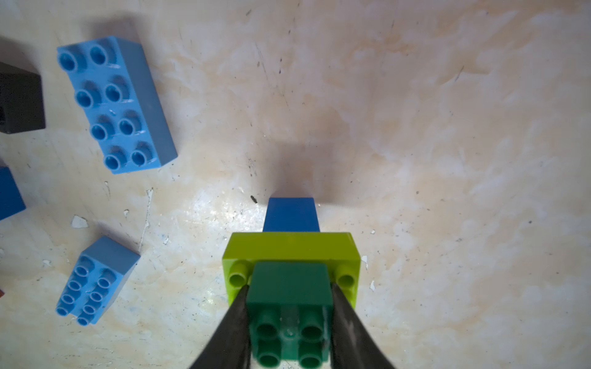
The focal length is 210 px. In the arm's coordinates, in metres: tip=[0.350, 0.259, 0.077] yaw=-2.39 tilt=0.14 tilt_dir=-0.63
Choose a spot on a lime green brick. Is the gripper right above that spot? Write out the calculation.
Lime green brick: pixel (291, 247)
Where the gripper would land: (290, 296)
Gap right in the image ≈ 0.001 m
Gap up in the image ≈ 0.024 m
Image right, in the arm's axes = (cos(yaw), sin(yaw)) = (cos(-2.39), sin(-2.39)) = (-0.731, -0.683)
Image up, in the arm's axes = (-sin(yaw), cos(yaw)) = (0.683, -0.731)
Move = gap right × image right + gap up × image up = 0.001 × (-0.731, -0.683) + 0.024 × (0.683, -0.731) = (0.016, -0.018) m
Goal = tip + move = (0.350, 0.259) + (0.016, -0.018) = (0.366, 0.241) m
Length of the move = √(0.016² + (-0.018)²) = 0.024 m
Lined up (within 0.02 m)? 0.024 ≥ 0.02, so no
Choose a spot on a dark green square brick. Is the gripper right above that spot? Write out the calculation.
Dark green square brick: pixel (289, 314)
Where the gripper would land: (290, 296)
Gap right in the image ≈ 0.001 m
Gap up in the image ≈ 0.014 m (measured parallel to the ground, though from here the point appears below the landing spot)
Image right, in the arm's axes = (cos(yaw), sin(yaw)) = (cos(-2.39), sin(-2.39)) = (-0.731, -0.683)
Image up, in the arm's axes = (-sin(yaw), cos(yaw)) = (0.683, -0.731)
Move = gap right × image right + gap up × image up = 0.001 × (-0.731, -0.683) + 0.014 × (0.683, -0.731) = (0.009, -0.011) m
Goal = tip + move = (0.350, 0.259) + (0.009, -0.011) = (0.359, 0.248) m
Length of the move = √(0.009² + (-0.011)²) = 0.014 m
Lined up (within 0.02 m)? 0.014 < 0.02, so yes
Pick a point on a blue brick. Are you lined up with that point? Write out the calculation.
Blue brick: pixel (291, 214)
Where the gripper would land: (290, 296)
Gap right in the image ≈ -0.001 m
Gap up in the image ≈ 0.017 m
Image right, in the arm's axes = (cos(yaw), sin(yaw)) = (cos(-2.39), sin(-2.39)) = (-0.731, -0.683)
Image up, in the arm's axes = (-sin(yaw), cos(yaw)) = (0.683, -0.731)
Move = gap right × image right + gap up × image up = -0.001 × (-0.731, -0.683) + 0.017 × (0.683, -0.731) = (0.012, -0.012) m
Goal = tip + move = (0.350, 0.259) + (0.012, -0.012) = (0.362, 0.247) m
Length of the move = √(0.012² + (-0.012)²) = 0.017 m
Lined up (within 0.02 m)? 0.017 < 0.02, so yes
